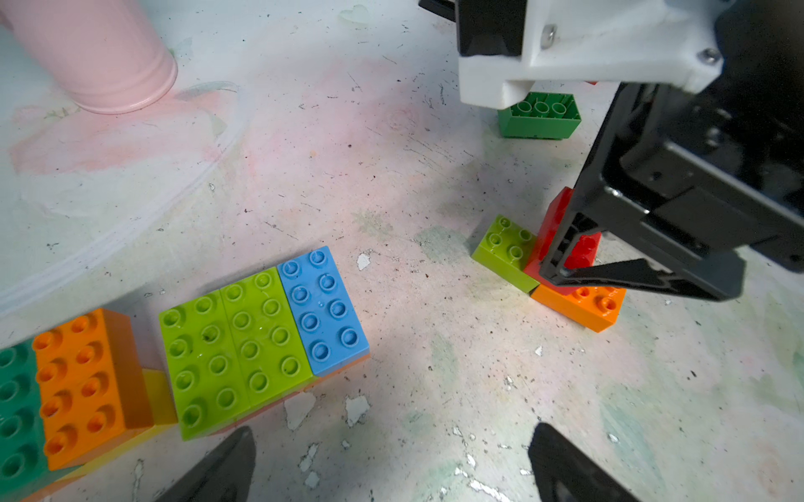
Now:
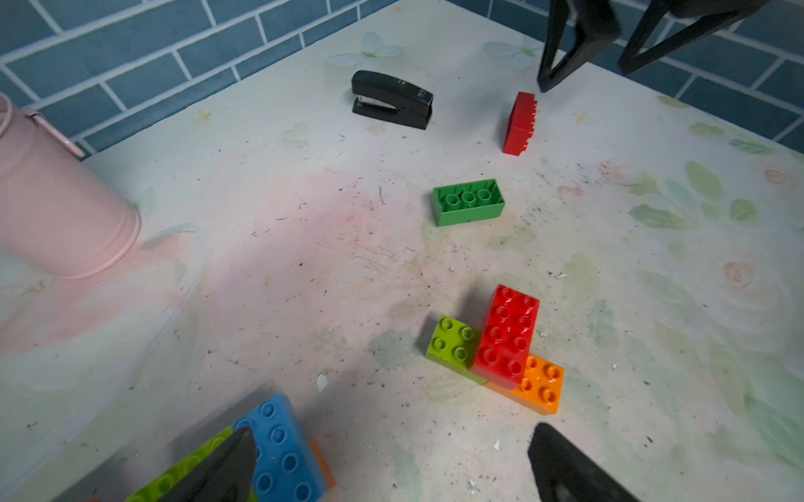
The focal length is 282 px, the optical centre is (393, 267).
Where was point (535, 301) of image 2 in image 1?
hidden
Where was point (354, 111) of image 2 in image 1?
[421, 4]
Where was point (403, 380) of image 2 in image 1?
[448, 274]
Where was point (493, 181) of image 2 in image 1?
[570, 96]
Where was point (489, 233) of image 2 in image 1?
[554, 154]
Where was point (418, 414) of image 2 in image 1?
[460, 308]
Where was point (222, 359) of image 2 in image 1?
[259, 219]
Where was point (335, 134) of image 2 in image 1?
[397, 23]
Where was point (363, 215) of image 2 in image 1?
[421, 111]
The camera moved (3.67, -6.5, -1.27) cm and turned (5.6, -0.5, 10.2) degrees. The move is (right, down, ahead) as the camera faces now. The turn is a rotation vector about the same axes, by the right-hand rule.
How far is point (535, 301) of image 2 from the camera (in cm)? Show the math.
In image 1: hidden, so can't triangulate
Depth by eye: about 20.4 cm
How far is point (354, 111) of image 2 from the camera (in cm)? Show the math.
In image 1: (421, 4)
Lens distortion: small, but non-square pixels can throw off triangulation
Depth by eye: about 36.3 cm
